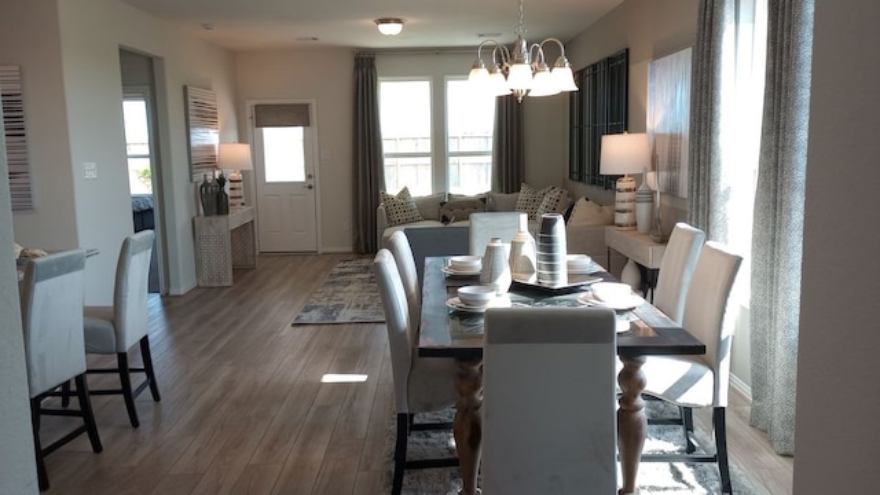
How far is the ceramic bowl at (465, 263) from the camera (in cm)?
351.7
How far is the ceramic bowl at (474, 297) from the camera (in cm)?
270.1
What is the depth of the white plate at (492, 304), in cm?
272.3
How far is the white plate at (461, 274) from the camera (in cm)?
343.2
